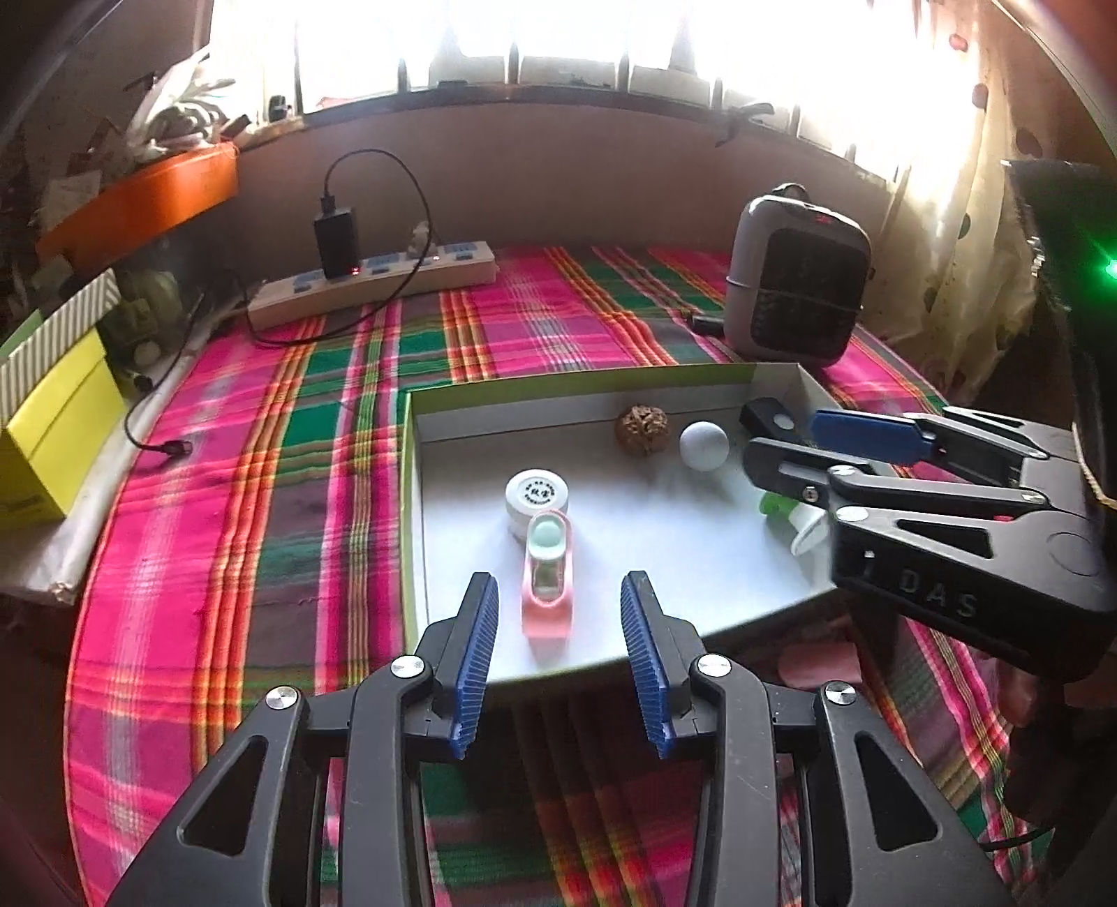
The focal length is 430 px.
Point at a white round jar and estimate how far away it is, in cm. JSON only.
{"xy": [536, 497], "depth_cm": 17.9}
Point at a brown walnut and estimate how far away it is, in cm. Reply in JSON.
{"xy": [641, 430], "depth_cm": 21.2}
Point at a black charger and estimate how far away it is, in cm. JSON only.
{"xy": [336, 242], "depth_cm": 32.8}
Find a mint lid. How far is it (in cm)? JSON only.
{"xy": [548, 535], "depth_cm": 16.2}
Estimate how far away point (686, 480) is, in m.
0.215
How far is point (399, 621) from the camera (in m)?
0.157
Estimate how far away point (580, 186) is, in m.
0.461
